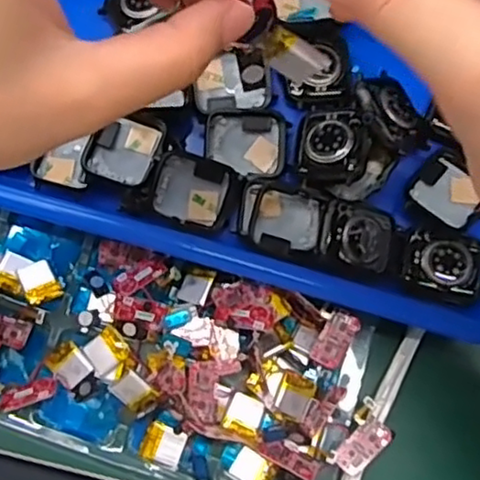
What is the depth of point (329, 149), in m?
0.33
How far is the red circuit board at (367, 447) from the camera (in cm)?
31.6
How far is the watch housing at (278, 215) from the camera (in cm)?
32.7
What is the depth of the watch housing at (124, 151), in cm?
33.4
